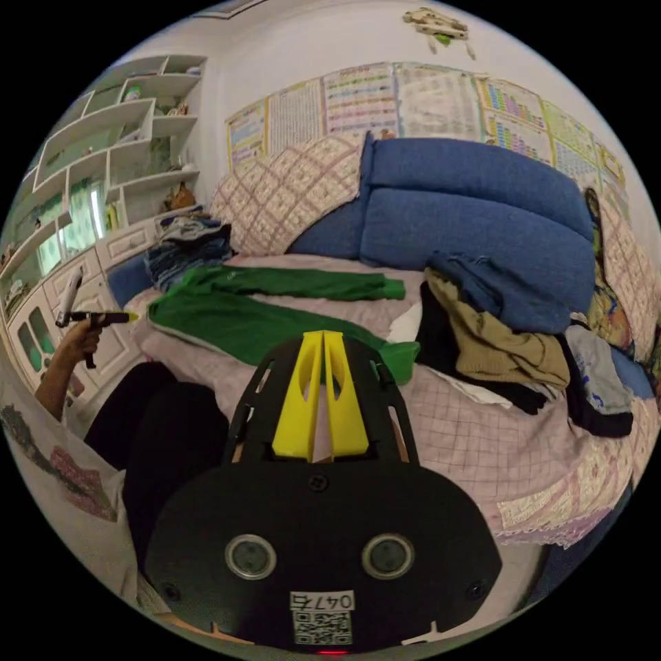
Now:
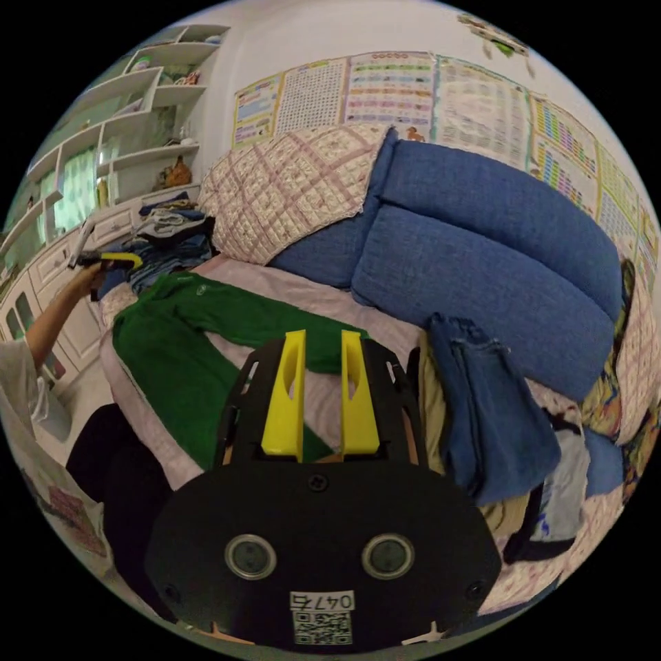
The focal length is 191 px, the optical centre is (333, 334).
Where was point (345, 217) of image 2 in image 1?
[346, 202]
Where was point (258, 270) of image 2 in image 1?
[278, 257]
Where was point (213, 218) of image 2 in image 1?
[228, 225]
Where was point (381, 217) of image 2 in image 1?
[374, 197]
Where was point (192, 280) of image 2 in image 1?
[221, 270]
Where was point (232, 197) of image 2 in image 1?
[244, 205]
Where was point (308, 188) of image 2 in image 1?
[313, 185]
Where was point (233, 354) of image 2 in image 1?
[275, 301]
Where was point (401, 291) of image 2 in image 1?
[402, 245]
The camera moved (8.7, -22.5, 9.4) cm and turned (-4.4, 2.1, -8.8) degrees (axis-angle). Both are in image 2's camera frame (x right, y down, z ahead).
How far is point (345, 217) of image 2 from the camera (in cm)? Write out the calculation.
Same point in image 1: (346, 202)
Lens distortion: too large to triangulate
Estimated depth ≈ 60.3 cm
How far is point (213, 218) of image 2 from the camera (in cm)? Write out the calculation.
Same point in image 1: (228, 225)
Lens distortion: too large to triangulate
Estimated depth ≈ 83.1 cm
